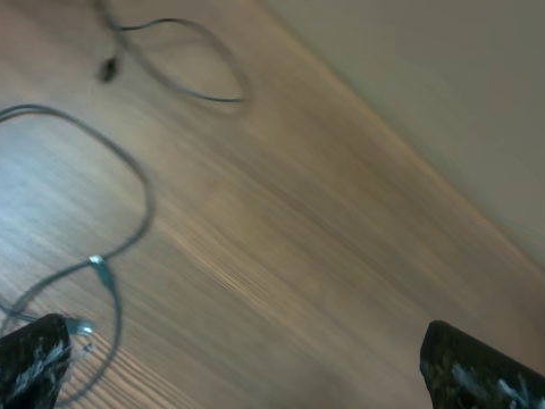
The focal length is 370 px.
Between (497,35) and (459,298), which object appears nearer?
(497,35)

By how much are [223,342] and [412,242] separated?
1.092ft

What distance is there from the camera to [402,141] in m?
0.631

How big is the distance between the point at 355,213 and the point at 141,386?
14.17 inches

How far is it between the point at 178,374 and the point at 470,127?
526 millimetres

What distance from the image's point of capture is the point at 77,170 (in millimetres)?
398

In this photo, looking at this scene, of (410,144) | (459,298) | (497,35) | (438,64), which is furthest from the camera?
(410,144)

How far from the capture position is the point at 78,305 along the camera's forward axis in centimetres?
36.4

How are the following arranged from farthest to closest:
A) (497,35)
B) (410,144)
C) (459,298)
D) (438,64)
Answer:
(410,144), (459,298), (438,64), (497,35)

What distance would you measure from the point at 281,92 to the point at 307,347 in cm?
35.7

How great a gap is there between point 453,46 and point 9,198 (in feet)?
1.826

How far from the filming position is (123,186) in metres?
0.415

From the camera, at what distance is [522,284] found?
665mm

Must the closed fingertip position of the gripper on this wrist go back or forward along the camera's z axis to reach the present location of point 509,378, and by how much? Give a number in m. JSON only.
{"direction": "back", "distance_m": 0.027}

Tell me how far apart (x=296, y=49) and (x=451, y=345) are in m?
0.573

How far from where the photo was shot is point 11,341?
71 millimetres

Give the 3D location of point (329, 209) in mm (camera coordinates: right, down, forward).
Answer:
(81, 7, 531)

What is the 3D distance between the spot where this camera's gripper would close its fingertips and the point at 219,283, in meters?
0.349

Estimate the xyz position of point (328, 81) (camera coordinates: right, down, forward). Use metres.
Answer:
(0.089, -0.198, 0.597)

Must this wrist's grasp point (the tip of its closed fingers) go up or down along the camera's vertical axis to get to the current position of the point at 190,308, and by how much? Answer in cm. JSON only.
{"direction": "down", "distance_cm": 8.4}

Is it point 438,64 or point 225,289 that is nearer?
point 225,289

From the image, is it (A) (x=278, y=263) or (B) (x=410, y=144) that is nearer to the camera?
(A) (x=278, y=263)

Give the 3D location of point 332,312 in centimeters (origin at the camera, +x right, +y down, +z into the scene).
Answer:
(7.8, 14.3, 48.9)

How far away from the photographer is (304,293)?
479mm

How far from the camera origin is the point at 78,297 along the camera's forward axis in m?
0.366

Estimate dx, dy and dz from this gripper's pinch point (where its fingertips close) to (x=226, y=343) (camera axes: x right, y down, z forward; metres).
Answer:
(-0.047, 0.126, 0.324)

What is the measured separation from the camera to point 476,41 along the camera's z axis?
1.541ft
